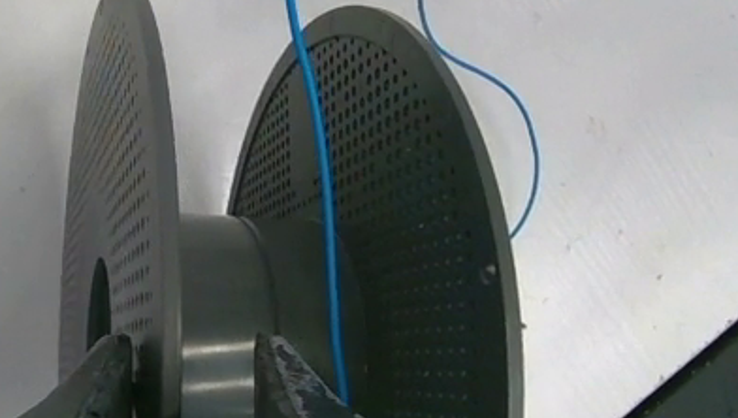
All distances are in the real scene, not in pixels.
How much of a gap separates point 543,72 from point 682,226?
0.329 feet

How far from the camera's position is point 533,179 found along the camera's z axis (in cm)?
38.7

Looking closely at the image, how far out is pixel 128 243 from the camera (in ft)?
0.49

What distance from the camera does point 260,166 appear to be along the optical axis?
253 millimetres

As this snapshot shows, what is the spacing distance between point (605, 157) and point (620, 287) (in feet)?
0.20

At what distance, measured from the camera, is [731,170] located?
0.43 m

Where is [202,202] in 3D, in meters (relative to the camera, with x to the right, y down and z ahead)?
(-0.068, -0.003, 0.331)

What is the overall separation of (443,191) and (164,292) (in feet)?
0.26

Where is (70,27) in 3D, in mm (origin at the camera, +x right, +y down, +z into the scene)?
(-118, -73, 314)

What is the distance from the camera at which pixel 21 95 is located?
305mm

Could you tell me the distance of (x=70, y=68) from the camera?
0.31m

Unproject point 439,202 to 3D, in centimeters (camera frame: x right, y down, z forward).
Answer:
(1.5, -0.1, 18.9)

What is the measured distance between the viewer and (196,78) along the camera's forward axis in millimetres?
332

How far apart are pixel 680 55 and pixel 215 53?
22.2 centimetres

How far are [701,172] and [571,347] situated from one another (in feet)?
0.35

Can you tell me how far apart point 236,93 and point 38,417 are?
255mm

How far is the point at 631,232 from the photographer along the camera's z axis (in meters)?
0.41

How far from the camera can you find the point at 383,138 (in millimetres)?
206
